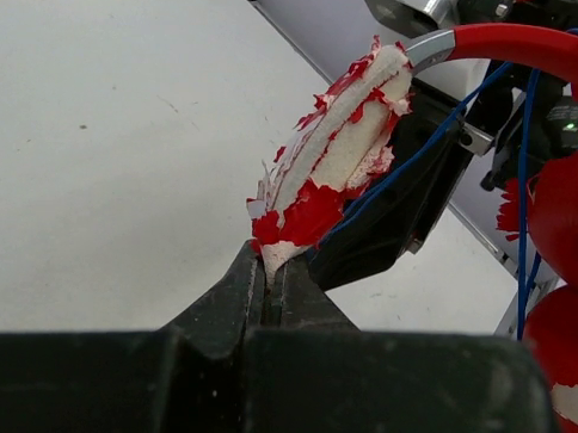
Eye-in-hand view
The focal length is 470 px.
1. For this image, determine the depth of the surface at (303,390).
The depth is 3.2 cm.
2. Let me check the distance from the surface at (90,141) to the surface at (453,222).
I get 50.2 cm.
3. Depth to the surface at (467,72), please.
Around 24.3 cm.
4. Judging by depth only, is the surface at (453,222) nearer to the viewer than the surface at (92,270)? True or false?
false
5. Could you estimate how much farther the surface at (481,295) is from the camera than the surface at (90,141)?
I'd say 14.7 cm.
